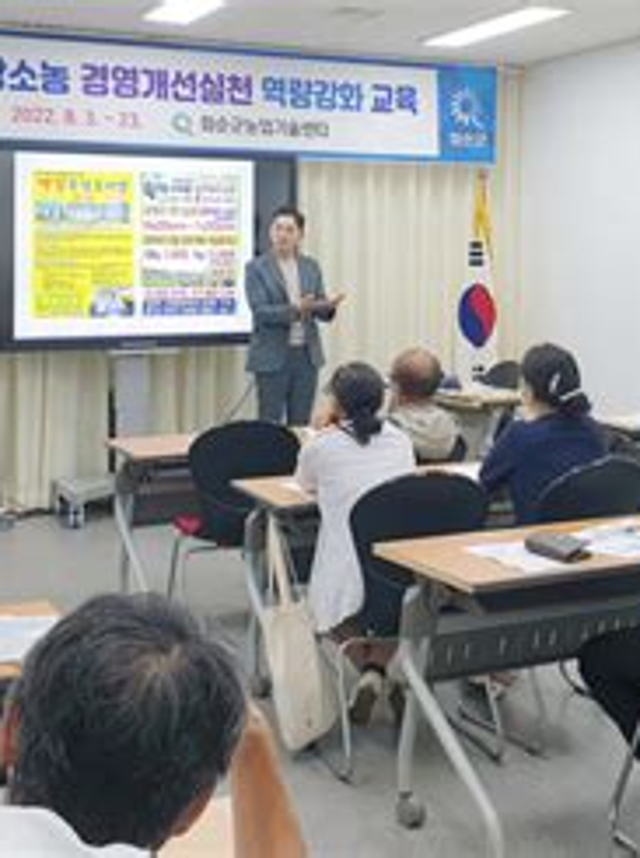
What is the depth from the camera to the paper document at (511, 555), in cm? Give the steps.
Edge pixels: (467, 550), (567, 564)
Real size across the line of sight ≈ 24.2 cm
Size in the image = √((567 - 467)² + (564 - 550)²) = 101 px
Focal length ≈ 1230 px
Depth = focal length · real size / size in the image = 1230 · 24.2 / 101 = 294.7 cm
